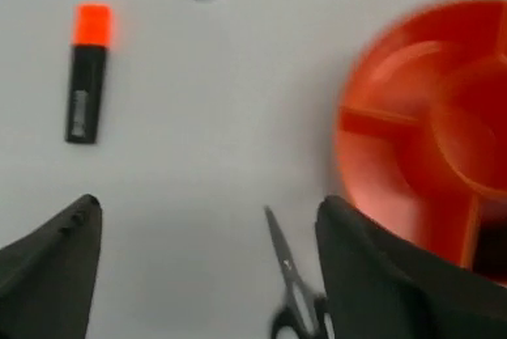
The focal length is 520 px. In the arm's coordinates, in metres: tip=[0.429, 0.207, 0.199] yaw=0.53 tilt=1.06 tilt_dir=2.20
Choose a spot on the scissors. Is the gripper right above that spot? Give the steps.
Scissors: pixel (303, 301)
Spot straight below the gripper: (267, 226)
Offset right in the picture ≈ 0.022 m
Offset up in the picture ≈ -0.049 m
Picture right, in the arm's axes = (cos(yaw), sin(yaw)) = (cos(0.53), sin(0.53)) = (0.863, 0.506)
Picture up, in the arm's axes = (-sin(yaw), cos(yaw)) = (-0.506, 0.863)
Move = offset right × picture right + offset up × picture up = 0.022 × (0.863, 0.506) + (-0.049) × (-0.506, 0.863) = (0.044, -0.031) m
Goal = tip + move = (0.429, 0.207) + (0.044, -0.031) = (0.473, 0.176) m
Distance to move = √(0.044² + (-0.031)²) = 0.054 m
Lined up (within 0.02 m)? 0.054 ≥ 0.02, so no
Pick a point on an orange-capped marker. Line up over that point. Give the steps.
Orange-capped marker: pixel (92, 35)
Spot straight below the gripper: (267, 226)
Offset right in the picture ≈ -0.124 m
Offset up in the picture ≈ 0.139 m
Picture right, in the arm's axes = (cos(yaw), sin(yaw)) = (cos(0.53), sin(0.53)) = (0.863, 0.506)
Picture up, in the arm's axes = (-sin(yaw), cos(yaw)) = (-0.506, 0.863)
Move = offset right × picture right + offset up × picture up = -0.124 × (0.863, 0.506) + 0.139 × (-0.506, 0.863) = (-0.177, 0.057) m
Goal = tip + move = (0.429, 0.207) + (-0.177, 0.057) = (0.252, 0.264) m
Distance to move = √((-0.177)² + 0.057²) = 0.186 m
Already lined up (within 0.02 m)? 0.186 ≥ 0.02, so no
